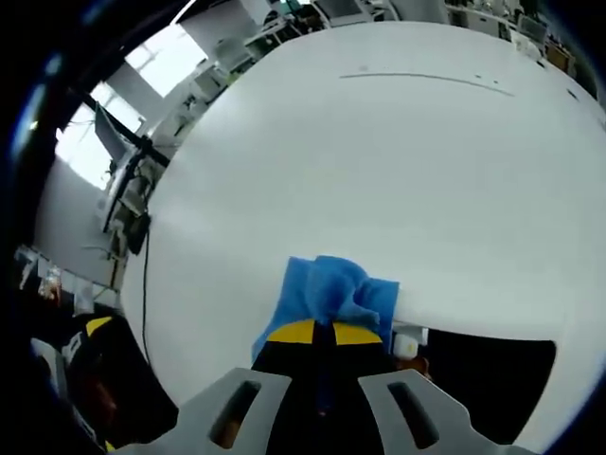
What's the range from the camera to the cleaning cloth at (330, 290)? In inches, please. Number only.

4.1

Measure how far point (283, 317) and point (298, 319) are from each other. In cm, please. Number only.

1.4

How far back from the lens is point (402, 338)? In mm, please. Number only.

102

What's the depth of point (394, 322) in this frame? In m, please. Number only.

0.115

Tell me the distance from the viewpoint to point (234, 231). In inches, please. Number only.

8.1

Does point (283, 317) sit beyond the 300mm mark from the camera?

nope

